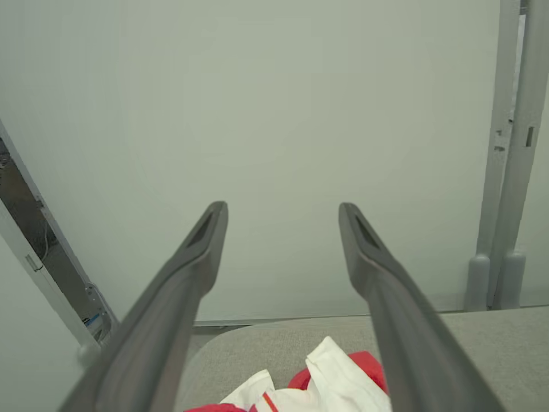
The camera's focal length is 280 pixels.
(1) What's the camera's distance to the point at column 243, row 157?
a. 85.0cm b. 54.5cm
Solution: b.
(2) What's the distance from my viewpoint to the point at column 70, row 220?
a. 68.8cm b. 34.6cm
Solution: a.
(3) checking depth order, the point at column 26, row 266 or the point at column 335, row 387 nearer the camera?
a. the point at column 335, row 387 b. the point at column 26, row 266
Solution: a.
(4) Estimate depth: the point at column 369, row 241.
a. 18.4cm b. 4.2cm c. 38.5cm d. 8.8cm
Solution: d.
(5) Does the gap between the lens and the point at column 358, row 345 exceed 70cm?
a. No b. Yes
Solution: a.
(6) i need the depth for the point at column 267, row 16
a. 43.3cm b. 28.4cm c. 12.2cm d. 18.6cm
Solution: a.
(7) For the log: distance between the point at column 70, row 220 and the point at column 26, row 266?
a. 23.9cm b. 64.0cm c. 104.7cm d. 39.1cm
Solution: a.
